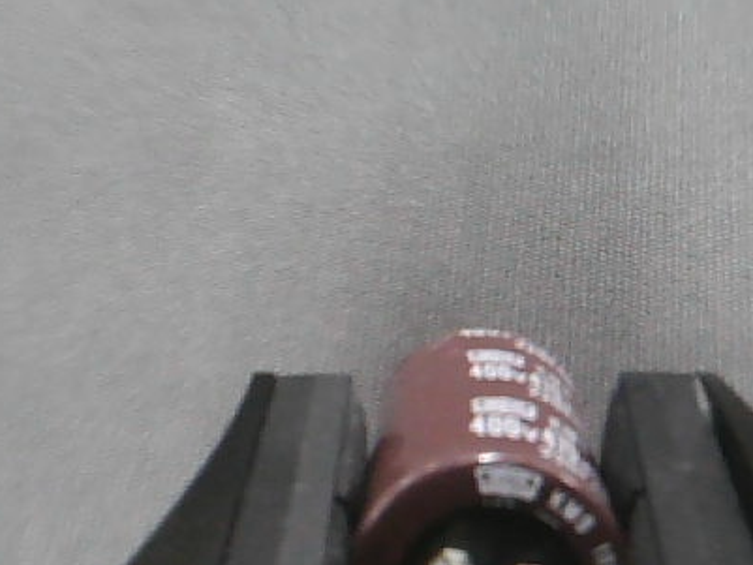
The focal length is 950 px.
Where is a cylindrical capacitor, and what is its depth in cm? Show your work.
Pixel: (487, 554)
Endpoints: (365, 501), (607, 501)
Size in the image = 607 - 365 = 242 px
Real size: about 2.5 cm
Distance = focal length * real size / size in the image = 950 * 2.5 / 242 = 9.8 cm
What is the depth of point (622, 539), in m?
0.098
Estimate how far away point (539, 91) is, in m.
0.301
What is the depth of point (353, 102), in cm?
29.5
